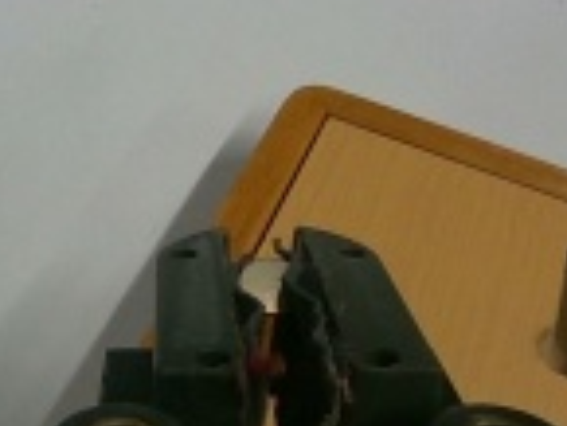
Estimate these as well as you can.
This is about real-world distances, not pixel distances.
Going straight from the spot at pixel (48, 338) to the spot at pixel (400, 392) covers 3.4 inches.
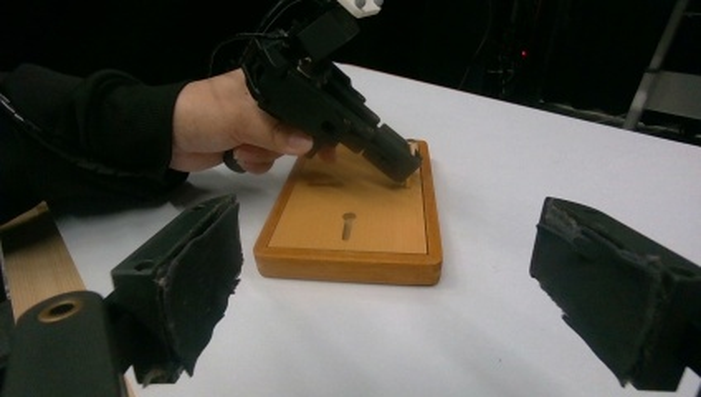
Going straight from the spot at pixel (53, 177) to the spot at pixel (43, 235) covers 2.3 inches.
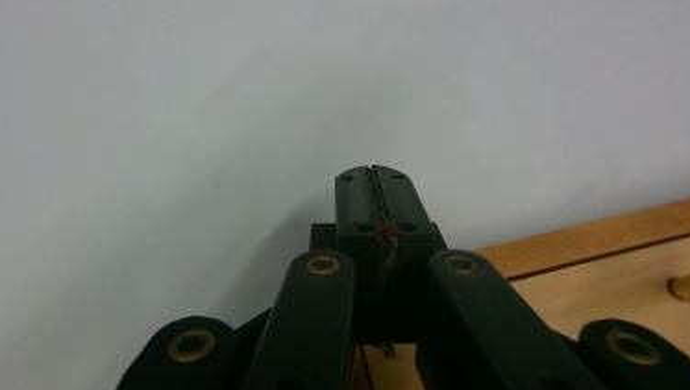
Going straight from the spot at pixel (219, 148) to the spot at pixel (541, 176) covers 4.3 inches.
